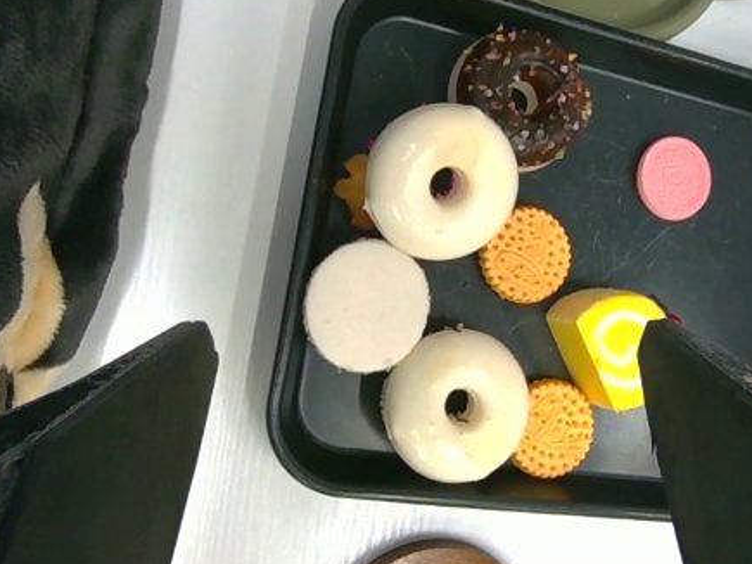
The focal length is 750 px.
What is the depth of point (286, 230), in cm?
34.6
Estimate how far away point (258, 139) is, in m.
0.343
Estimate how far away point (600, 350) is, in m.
0.355
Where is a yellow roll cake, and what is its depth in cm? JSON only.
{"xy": [605, 346], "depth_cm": 35.6}
